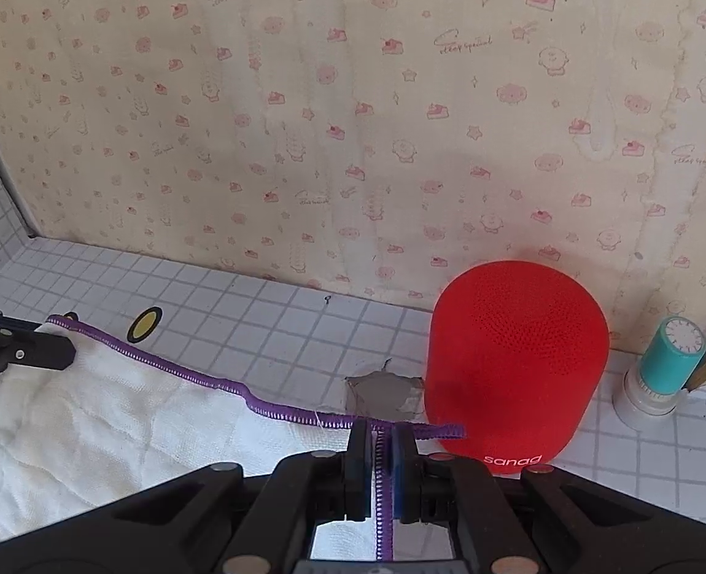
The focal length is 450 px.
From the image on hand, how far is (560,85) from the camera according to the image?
157 mm

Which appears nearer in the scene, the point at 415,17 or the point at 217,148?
the point at 415,17

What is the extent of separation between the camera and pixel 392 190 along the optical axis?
0.745 ft

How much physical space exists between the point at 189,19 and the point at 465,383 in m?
0.212

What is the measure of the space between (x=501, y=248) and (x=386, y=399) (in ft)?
0.329

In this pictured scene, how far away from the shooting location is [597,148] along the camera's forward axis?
0.168 m

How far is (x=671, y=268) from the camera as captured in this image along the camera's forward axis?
191mm

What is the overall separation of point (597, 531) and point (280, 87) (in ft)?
0.707

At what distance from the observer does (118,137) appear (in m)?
0.271

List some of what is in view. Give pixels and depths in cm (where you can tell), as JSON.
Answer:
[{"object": "red cylindrical speaker", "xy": [517, 372], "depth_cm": 15.6}, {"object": "teal-topped stamp", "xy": [664, 372], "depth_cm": 17.7}, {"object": "towel", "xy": [118, 439]}]

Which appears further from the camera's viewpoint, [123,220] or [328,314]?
[123,220]

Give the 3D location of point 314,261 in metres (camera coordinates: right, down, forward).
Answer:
(-0.025, -0.017, 0.294)

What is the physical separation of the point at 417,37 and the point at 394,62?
0.63 inches

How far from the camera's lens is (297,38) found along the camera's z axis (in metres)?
0.185

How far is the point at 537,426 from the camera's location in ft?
0.533

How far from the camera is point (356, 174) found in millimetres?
228

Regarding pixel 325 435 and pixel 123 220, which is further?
pixel 123 220

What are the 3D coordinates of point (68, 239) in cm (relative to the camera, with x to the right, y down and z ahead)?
(-28.0, -5.2, 38.7)
